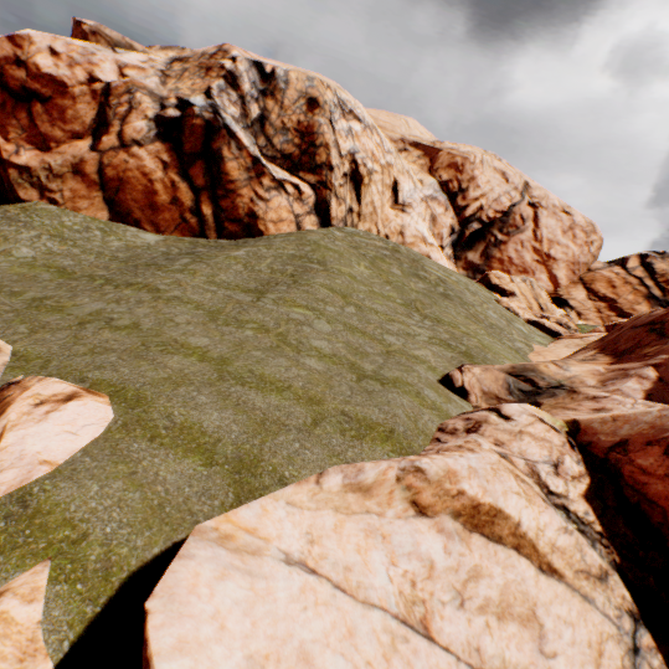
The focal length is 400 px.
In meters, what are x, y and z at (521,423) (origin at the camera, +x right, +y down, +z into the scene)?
(4.72, 2.29, 10.19)

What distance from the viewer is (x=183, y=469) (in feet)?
24.0

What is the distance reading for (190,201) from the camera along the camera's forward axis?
91.7ft

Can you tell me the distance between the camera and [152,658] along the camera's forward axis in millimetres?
3500

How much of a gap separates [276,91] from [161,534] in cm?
3302

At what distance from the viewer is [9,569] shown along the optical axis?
484 centimetres

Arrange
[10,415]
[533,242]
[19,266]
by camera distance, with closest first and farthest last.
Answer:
[10,415]
[19,266]
[533,242]

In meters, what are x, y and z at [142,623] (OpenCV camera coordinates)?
(-2.50, 3.76, 4.81)

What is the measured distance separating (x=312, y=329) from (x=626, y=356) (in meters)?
11.3

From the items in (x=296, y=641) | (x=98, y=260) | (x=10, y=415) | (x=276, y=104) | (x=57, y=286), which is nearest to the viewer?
(x=296, y=641)

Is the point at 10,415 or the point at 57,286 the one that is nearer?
the point at 10,415

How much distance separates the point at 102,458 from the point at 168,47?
56505mm

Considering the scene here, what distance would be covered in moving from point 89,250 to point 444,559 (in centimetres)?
2410

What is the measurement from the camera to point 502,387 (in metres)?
14.1

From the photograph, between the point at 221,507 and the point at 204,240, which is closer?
the point at 221,507

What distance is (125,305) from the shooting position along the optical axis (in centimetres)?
1470

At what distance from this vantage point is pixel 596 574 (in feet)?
24.4

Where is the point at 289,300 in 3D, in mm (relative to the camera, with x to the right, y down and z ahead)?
(-2006, -1435, 17527)

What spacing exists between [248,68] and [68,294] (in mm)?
23685

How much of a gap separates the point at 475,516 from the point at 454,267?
44.7 metres

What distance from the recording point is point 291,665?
13.0 ft

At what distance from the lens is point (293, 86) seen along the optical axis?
31306 mm

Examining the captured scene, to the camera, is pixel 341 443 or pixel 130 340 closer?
pixel 341 443
